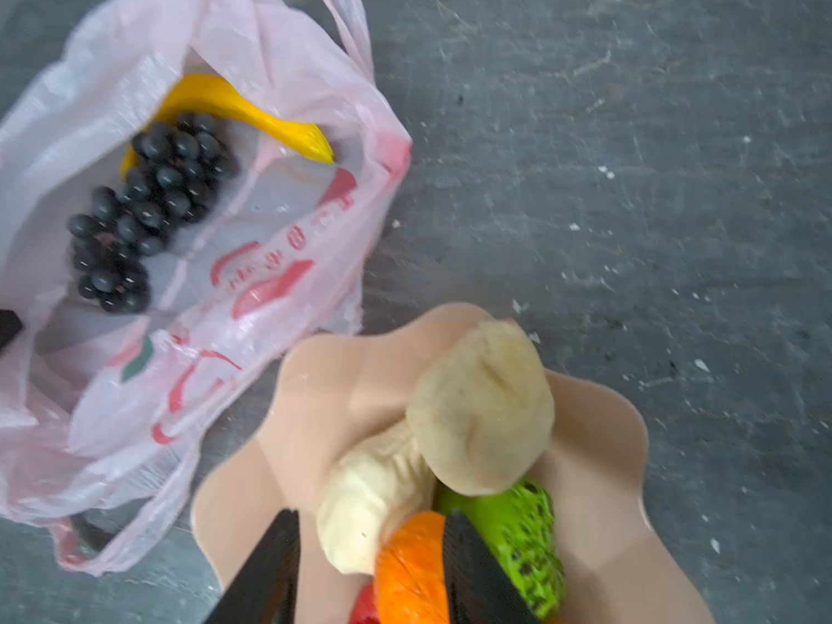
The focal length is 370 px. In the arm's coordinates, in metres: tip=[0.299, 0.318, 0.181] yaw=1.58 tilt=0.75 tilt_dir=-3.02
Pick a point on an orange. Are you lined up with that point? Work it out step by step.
Orange: at (410, 580)
Going straight down, the gripper lands at: (389, 475)
Offset right in the picture: about 0.011 m
Offset up in the picture: about -0.035 m
Picture right, in the arm's axes = (cos(yaw), sin(yaw)) = (cos(1.58), sin(1.58)) = (-0.009, 1.000)
Picture up, in the arm's axes = (-sin(yaw), cos(yaw)) = (-1.000, -0.009)
Move = offset right * picture right + offset up * picture up = 0.011 * (-0.009, 1.000) + (-0.035) * (-1.000, -0.009) = (0.035, 0.011) m
Goal = tip + move = (0.299, 0.318) + (0.035, 0.011) = (0.334, 0.329) m
Length of the move = sqrt(0.035^2 + 0.011^2) = 0.037 m
Lined up (within 0.02 m)? 0.037 >= 0.02, so no
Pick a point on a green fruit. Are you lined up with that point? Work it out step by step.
Green fruit: at (525, 529)
Going straight down, the gripper lands at: (389, 475)
Offset right in the picture: about 0.066 m
Offset up in the picture: about -0.023 m
Picture right, in the arm's axes = (cos(yaw), sin(yaw)) = (cos(1.58), sin(1.58)) = (-0.009, 1.000)
Picture up, in the arm's axes = (-sin(yaw), cos(yaw)) = (-1.000, -0.009)
Move = offset right * picture right + offset up * picture up = 0.066 * (-0.009, 1.000) + (-0.023) * (-1.000, -0.009) = (0.022, 0.066) m
Goal = tip + move = (0.299, 0.318) + (0.022, 0.066) = (0.321, 0.384) m
Length of the move = sqrt(0.022^2 + 0.066^2) = 0.070 m
Lined up (within 0.02 m)? 0.070 >= 0.02, so no
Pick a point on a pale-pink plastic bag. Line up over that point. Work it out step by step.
Pale-pink plastic bag: at (209, 328)
Going straight down, the gripper lands at: (389, 475)
Offset right in the picture: about -0.099 m
Offset up in the picture: about 0.075 m
Picture right, in the arm's axes = (cos(yaw), sin(yaw)) = (cos(1.58), sin(1.58)) = (-0.009, 1.000)
Picture up, in the arm's axes = (-sin(yaw), cos(yaw)) = (-1.000, -0.009)
Move = offset right * picture right + offset up * picture up = -0.099 * (-0.009, 1.000) + 0.075 * (-1.000, -0.009) = (-0.074, -0.100) m
Goal = tip + move = (0.299, 0.318) + (-0.074, -0.100) = (0.225, 0.218) m
Length of the move = sqrt((-0.074)^2 + (-0.100)^2) = 0.124 m
Lined up before the move (within 0.02 m)? 0.124 >= 0.02, so no
